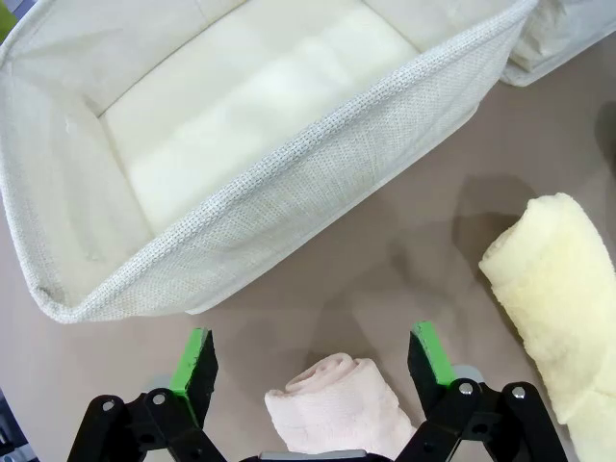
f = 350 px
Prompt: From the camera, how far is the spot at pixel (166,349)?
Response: 0.249 m

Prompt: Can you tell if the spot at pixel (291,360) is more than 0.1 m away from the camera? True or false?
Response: True

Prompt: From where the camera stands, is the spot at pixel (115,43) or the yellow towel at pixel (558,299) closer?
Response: The yellow towel at pixel (558,299)

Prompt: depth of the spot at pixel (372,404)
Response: 0.217 m

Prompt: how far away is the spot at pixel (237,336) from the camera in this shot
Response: 0.244 m

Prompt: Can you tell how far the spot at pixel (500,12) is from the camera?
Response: 0.110 m

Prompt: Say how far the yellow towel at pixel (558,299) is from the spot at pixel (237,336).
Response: 0.214 m

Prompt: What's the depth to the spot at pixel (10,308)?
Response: 0.278 m

